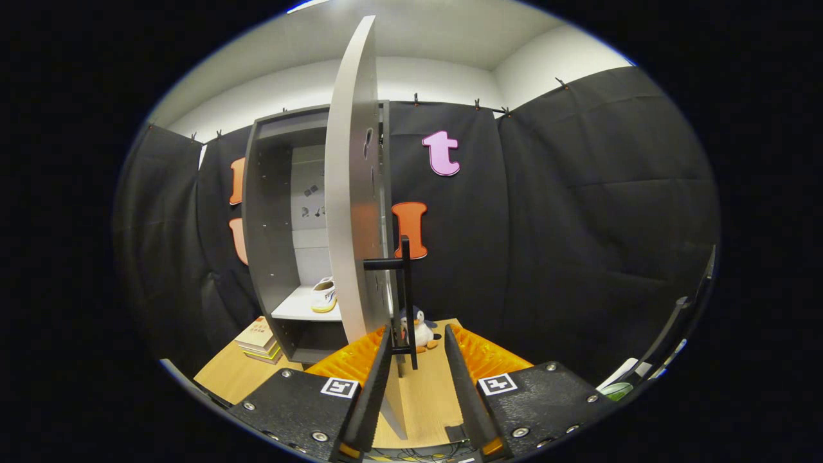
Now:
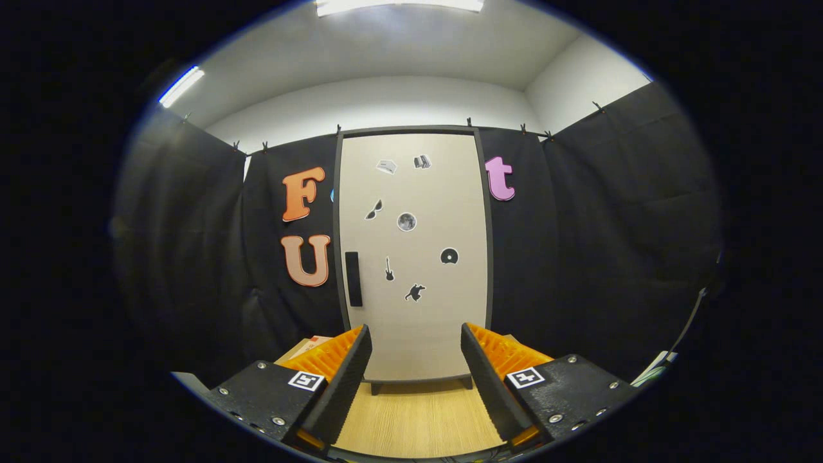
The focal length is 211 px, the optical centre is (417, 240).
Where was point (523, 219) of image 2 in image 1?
[469, 197]
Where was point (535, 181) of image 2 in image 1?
[485, 157]
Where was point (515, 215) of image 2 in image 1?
[460, 192]
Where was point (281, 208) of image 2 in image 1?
[229, 192]
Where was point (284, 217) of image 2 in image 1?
[231, 201]
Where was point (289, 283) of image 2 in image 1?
[239, 265]
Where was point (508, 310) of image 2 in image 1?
[450, 295]
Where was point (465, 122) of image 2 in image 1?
[412, 98]
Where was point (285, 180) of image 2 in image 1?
[233, 165]
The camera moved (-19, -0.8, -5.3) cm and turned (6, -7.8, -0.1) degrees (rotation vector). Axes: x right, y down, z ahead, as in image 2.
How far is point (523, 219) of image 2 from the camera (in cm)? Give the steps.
Match in image 1: (469, 197)
Lens distortion: too large to triangulate
Depth by eye: about 109.6 cm
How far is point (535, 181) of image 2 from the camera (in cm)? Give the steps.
Match in image 1: (485, 157)
Lens distortion: too large to triangulate
Depth by eye: about 109.1 cm
